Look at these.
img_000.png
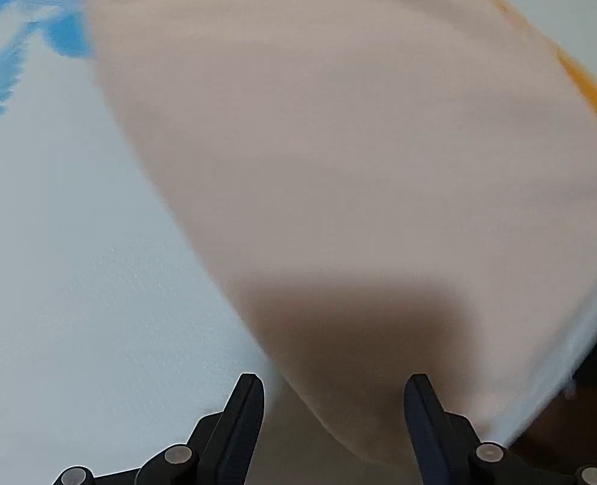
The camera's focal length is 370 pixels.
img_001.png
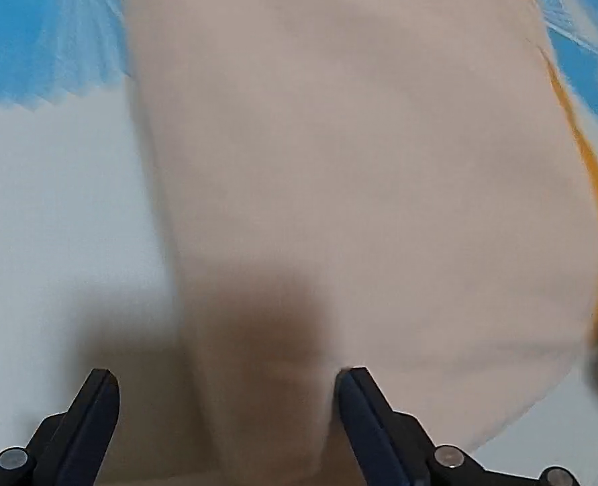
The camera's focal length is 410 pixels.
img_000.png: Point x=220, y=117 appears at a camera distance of 0.174 m.
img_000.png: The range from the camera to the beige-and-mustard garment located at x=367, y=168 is 0.172 m.
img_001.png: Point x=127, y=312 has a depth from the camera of 0.174 m.
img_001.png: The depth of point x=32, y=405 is 0.151 m.
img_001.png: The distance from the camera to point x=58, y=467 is 0.063 m.
